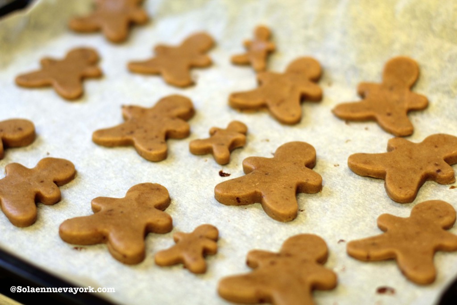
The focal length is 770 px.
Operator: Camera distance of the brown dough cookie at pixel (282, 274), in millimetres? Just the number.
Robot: 418
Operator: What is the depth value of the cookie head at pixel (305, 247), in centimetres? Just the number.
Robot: 43.7
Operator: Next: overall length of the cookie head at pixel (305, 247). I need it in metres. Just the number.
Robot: 0.026
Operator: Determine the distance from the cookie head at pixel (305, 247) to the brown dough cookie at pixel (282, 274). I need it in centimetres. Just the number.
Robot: 2.7
